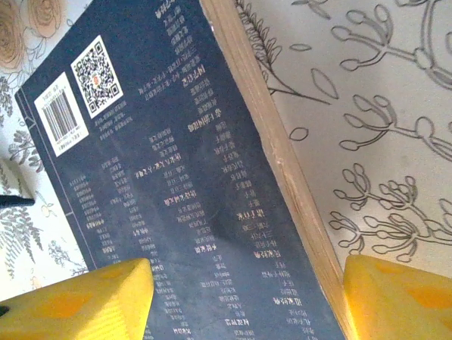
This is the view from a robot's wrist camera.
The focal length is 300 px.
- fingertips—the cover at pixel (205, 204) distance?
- approx 2.6 cm
